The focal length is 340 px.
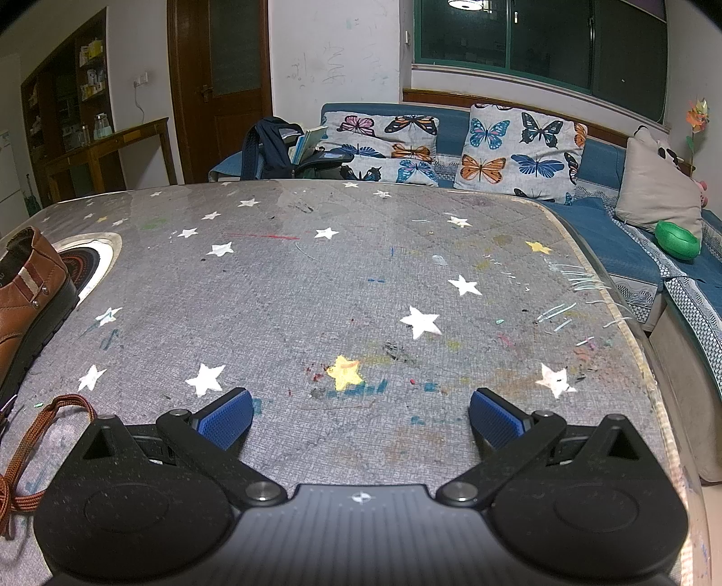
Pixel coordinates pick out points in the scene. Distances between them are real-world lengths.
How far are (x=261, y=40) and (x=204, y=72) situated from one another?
0.69 m

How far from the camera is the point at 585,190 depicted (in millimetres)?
1337

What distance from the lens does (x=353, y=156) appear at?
3.995ft

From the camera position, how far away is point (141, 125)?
164.8 centimetres

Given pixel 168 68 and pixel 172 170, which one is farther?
pixel 172 170

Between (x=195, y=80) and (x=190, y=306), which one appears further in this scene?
(x=195, y=80)

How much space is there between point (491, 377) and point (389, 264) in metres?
0.12

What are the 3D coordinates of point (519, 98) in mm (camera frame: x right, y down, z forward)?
(1059, -1436, 1723)

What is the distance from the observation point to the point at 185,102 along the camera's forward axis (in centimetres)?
179.8

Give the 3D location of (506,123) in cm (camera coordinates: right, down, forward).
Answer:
(67.5, -88.2, 127.4)

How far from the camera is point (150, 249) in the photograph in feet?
0.96

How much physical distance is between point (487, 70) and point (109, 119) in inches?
117.81

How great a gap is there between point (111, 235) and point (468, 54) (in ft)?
7.94

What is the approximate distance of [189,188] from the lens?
461 millimetres

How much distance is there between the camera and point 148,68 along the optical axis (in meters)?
1.60

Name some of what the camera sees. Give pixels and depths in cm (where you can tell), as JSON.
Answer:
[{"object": "shoe", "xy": [27, 298]}, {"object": "brown woven lace", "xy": [25, 446]}, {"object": "blue sofa", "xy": [632, 253], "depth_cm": 98.1}, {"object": "table", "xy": [361, 280], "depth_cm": 23.7}, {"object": "backpack", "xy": [271, 149], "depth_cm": 107.4}]

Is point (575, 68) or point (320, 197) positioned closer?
point (320, 197)

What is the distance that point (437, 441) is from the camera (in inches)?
5.37
